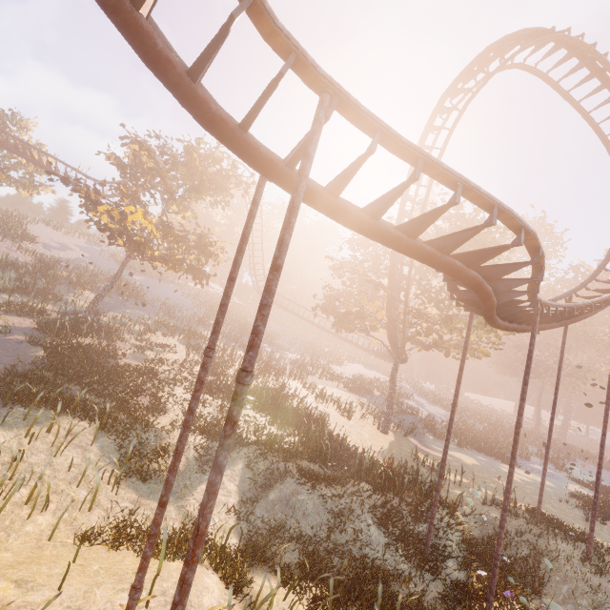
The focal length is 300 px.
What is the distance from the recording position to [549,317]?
1177 cm

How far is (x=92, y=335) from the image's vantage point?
20.2 metres

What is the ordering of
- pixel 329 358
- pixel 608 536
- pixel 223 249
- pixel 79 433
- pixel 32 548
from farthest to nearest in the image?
pixel 329 358 > pixel 223 249 > pixel 608 536 > pixel 79 433 > pixel 32 548

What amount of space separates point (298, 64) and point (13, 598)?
9.86 metres

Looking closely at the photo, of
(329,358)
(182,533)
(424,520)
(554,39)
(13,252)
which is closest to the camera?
(182,533)

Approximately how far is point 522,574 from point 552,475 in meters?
22.3

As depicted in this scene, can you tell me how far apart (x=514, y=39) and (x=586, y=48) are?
317cm

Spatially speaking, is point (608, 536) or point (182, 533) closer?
point (182, 533)

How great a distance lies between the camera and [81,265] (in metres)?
33.5

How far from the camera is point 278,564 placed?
9070 millimetres

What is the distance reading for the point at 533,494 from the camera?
20.2 metres

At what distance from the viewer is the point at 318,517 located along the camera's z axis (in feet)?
37.4

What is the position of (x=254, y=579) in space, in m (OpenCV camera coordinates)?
(-1.35, 7.42, 8.23)

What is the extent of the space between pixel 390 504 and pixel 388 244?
11.8 meters

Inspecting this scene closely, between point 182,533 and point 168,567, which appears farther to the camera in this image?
point 182,533

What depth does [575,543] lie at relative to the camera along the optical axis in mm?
13898

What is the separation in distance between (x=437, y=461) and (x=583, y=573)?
10732mm

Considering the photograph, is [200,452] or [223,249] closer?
[200,452]

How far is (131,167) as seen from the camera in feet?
76.3

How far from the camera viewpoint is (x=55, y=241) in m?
40.6

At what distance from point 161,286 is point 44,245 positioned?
45.9ft

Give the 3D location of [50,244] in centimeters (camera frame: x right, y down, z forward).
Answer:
(-3174, -753, 3797)

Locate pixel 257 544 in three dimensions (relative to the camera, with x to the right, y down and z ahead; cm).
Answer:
(-149, 759, 966)
